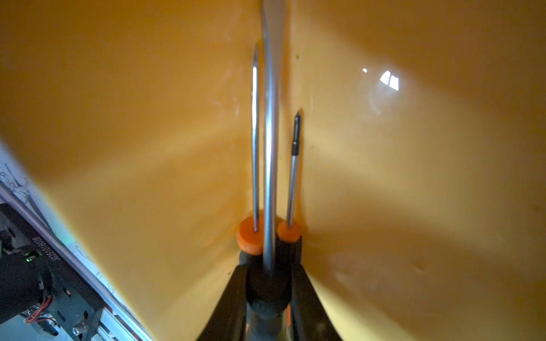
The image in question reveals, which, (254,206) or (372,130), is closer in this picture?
(372,130)

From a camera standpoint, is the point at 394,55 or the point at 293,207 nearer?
the point at 394,55

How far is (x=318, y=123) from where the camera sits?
0.068 m

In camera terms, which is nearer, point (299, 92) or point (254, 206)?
point (299, 92)

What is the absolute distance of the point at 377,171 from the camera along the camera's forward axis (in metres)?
0.065

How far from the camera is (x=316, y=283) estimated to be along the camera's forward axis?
99 millimetres

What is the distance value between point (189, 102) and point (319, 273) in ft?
0.302

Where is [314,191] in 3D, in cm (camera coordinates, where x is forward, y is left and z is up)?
(8.0, -1.9, -0.9)

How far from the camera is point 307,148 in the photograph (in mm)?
74

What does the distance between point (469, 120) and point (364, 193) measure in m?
0.033

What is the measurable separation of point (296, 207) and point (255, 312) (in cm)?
4.4

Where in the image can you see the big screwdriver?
(270, 133)

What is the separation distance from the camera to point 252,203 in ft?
0.310

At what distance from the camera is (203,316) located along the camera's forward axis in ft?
0.334

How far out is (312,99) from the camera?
0.066 metres

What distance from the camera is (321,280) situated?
0.097m

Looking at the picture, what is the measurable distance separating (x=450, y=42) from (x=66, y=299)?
369 mm

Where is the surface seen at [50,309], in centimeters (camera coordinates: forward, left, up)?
(22.7, 25.8, -15.7)
